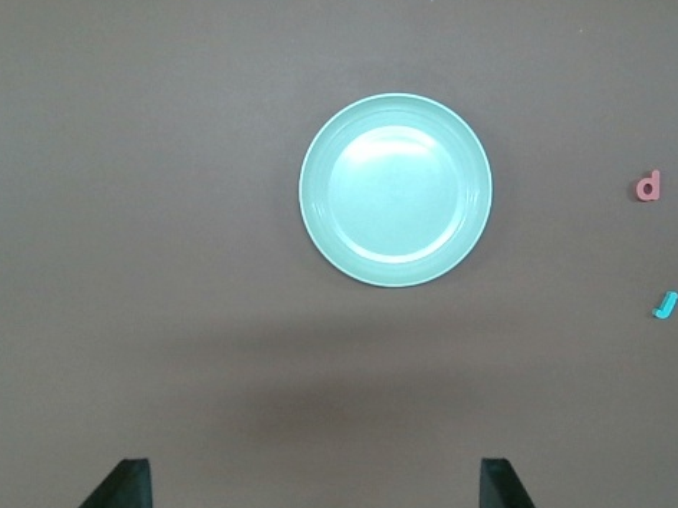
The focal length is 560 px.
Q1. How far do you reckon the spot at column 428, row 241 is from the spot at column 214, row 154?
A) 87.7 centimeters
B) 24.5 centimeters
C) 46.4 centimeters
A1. B

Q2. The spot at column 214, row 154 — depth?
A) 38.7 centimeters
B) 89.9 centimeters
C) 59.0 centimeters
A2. C

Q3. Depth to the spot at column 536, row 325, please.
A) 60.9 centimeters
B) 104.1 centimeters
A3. A

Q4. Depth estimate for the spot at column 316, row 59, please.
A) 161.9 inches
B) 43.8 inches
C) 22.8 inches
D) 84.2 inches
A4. C

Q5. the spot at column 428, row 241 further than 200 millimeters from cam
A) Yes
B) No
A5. A

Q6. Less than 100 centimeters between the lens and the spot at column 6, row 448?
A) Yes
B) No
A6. A

